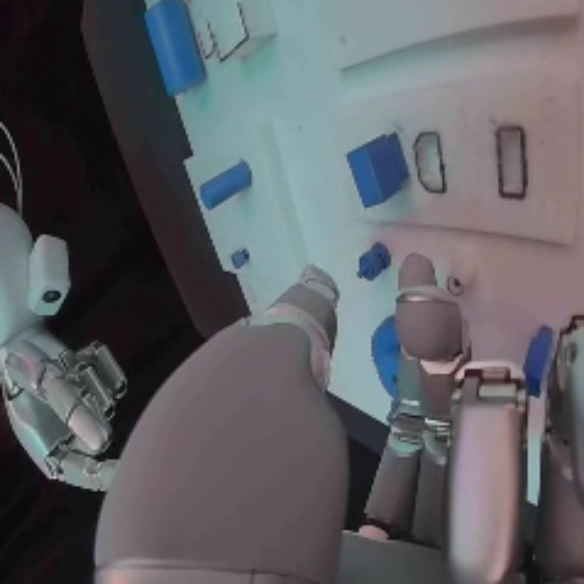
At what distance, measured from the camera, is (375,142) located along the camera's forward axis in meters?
0.136

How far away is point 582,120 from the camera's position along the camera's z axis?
0.084m

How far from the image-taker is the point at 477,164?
0.392 ft

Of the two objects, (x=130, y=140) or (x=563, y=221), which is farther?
(x=130, y=140)

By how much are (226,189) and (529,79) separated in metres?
0.185

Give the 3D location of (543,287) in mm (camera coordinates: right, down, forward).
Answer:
(110, -5, 121)

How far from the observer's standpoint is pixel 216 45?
19.4cm

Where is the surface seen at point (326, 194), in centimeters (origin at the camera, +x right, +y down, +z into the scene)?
(2.0, -4.9, 20.5)

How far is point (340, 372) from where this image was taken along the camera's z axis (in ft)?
0.969

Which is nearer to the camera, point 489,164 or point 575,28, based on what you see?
point 575,28

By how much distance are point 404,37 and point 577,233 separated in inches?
3.73

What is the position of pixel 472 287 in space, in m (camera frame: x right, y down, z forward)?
(0.091, -0.004, 0.153)

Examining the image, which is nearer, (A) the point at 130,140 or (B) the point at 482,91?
(B) the point at 482,91

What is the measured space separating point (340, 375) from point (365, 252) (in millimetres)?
132

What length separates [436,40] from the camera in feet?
0.378

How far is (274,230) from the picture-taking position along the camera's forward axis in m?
0.247

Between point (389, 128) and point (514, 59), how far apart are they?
0.062 m

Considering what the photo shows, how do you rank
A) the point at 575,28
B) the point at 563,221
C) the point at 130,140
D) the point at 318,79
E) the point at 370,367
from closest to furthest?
the point at 575,28 → the point at 563,221 → the point at 318,79 → the point at 370,367 → the point at 130,140

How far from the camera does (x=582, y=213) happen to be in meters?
0.095

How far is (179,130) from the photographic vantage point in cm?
33.3

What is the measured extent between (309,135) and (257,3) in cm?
7.0

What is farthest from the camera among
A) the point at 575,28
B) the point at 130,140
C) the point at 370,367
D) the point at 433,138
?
the point at 130,140

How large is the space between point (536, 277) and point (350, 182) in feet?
0.344
